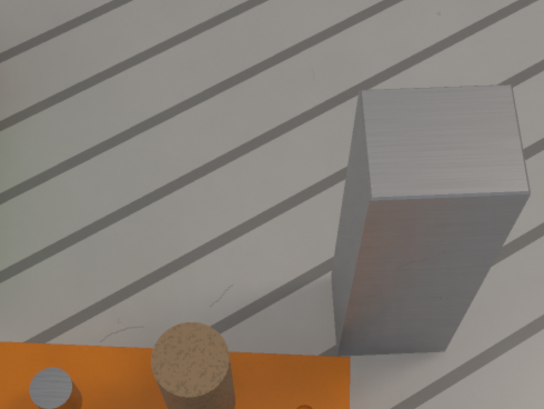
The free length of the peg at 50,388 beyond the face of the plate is 2 cm.
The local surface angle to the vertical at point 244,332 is 90°.
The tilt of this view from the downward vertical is 27°.
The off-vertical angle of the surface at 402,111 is 90°.
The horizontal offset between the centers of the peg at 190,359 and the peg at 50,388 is 6 cm.
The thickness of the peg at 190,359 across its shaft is 3 cm.
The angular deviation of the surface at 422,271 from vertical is 0°.
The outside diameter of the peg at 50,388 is 2 cm.
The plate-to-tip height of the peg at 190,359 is 6 cm.
